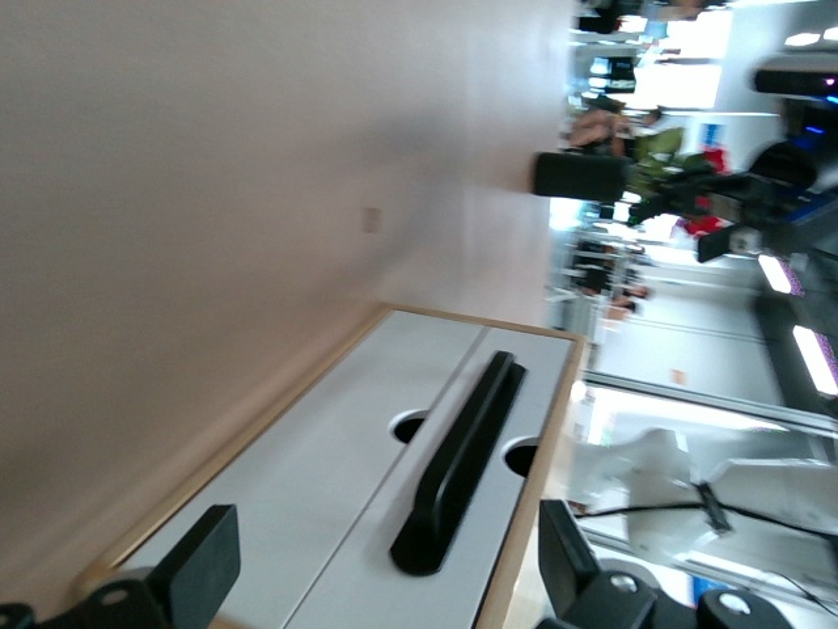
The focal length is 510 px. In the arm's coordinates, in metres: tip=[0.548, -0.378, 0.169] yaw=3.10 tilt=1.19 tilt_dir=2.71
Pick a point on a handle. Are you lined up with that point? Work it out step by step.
Handle: at (461, 456)
Where the gripper would land if lowered straight down: (49, 399)
Error right in the image ≈ 0.127 m
Error up in the image ≈ -0.083 m
Image right, in the arm's axes = (cos(yaw), sin(yaw)) = (cos(3.10), sin(3.10)) = (-0.999, 0.042)
Image up, in the arm's axes = (-sin(yaw), cos(yaw)) = (-0.042, -0.999)
Move = error right * image right + error up * image up = 0.127 * (-0.999, 0.042) + (-0.083) * (-0.042, -0.999) = (-0.123, 0.088) m
New position = tip + move = (0.548, -0.378) + (-0.123, 0.088) = (0.425, -0.290) m
Distance to move = sqrt((-0.123)^2 + 0.088^2) = 0.151 m
Lined up (within 0.02 m)? 0.151 >= 0.02, so no
